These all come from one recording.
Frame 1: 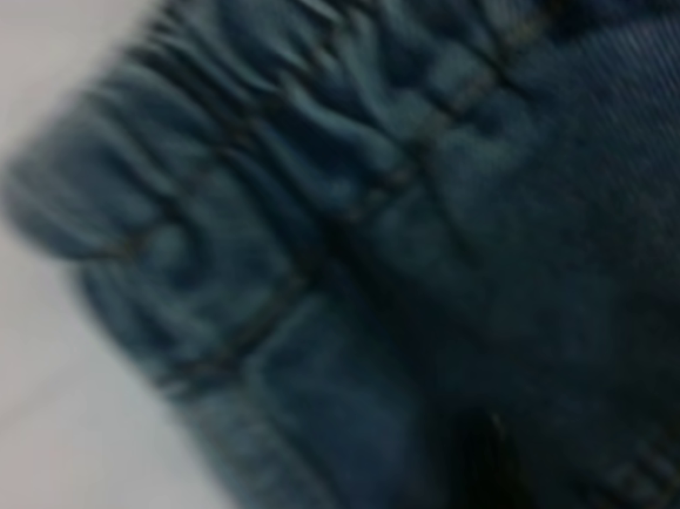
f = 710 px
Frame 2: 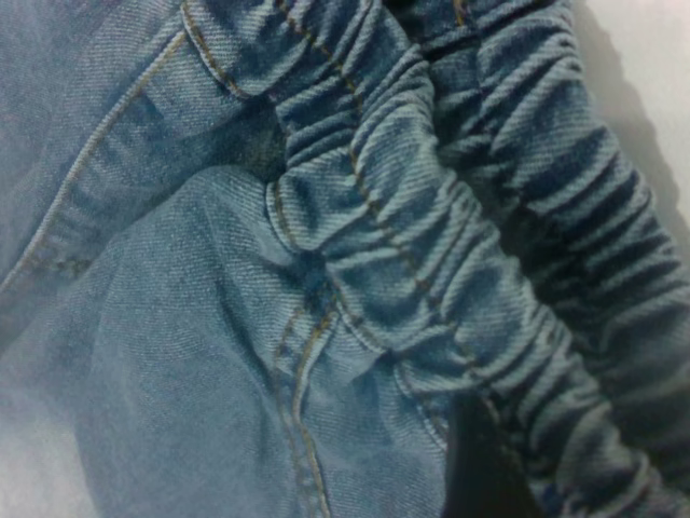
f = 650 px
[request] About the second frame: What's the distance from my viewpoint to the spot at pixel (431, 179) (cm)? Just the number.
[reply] 12.3
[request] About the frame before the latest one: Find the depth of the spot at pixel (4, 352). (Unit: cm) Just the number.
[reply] 18.0
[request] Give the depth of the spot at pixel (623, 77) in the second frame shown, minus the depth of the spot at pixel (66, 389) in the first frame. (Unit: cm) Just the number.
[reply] -5.3
